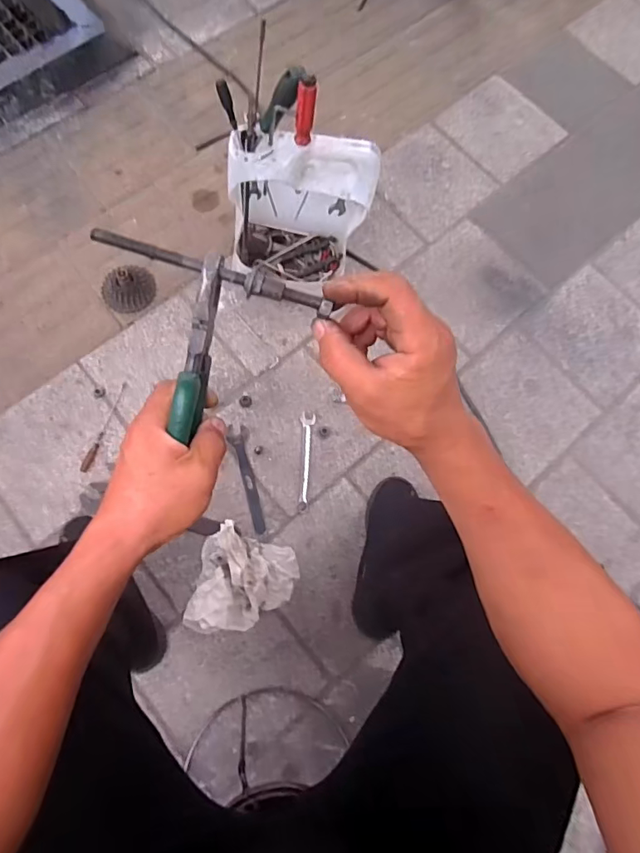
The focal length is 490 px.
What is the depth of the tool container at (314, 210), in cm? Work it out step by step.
Edges: (317, 134), (317, 294)
Actual size parallel to the image plane ≈ 29.0 cm
Apparent size = 294 - 134 = 160 px
Distance from the camera = focal length · actual size / apparent size = 490 · 29.0 / 160 = 88.8 cm
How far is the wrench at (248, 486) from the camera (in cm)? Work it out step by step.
Edges: (232, 425), (261, 535)
Actual size parallel to the image plane ≈ 21.6 cm
Apparent size = √((261 - 232)² + (535 - 425)²) = 114 px
Distance from the camera = focal length · actual size / apparent size = 490 · 21.6 / 114 = 92.8 cm
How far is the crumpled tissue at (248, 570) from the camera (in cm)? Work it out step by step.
Edges: (232, 521), (186, 627)
Actual size parallel to the image plane ≈ 19.8 cm
Apparent size = √((232 - 186)² + (627 - 521)²) = 116 px
Distance from the camera = focal length · actual size / apparent size = 490 · 19.8 / 116 = 83.6 cm
